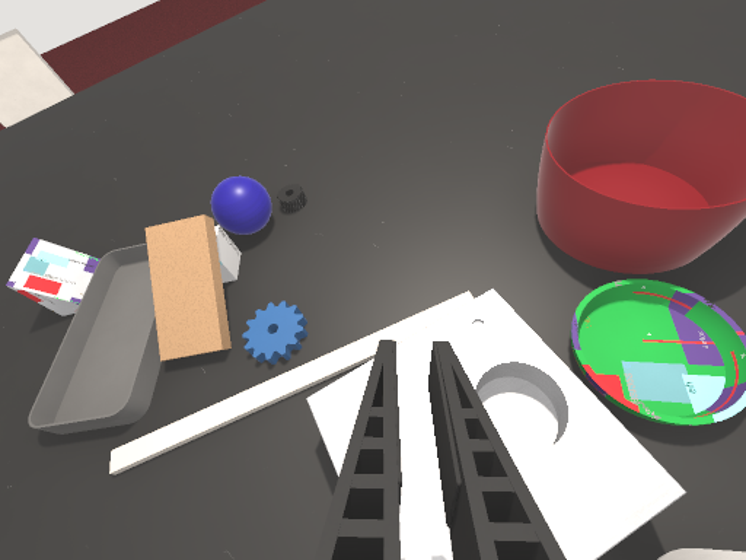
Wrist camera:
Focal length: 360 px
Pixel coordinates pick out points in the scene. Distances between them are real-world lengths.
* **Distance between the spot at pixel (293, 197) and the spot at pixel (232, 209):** 0.065 metres
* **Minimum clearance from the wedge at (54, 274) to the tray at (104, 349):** 0.005 metres
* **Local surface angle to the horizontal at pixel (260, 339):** 1 degree
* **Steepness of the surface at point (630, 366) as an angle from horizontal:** 0 degrees
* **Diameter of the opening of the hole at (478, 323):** 0.007 metres
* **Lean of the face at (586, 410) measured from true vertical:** 90 degrees
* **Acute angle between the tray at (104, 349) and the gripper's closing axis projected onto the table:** 84 degrees
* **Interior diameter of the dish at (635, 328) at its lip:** 0.087 metres
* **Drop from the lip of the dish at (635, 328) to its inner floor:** 0.015 metres
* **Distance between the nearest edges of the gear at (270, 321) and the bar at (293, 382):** 0.012 metres
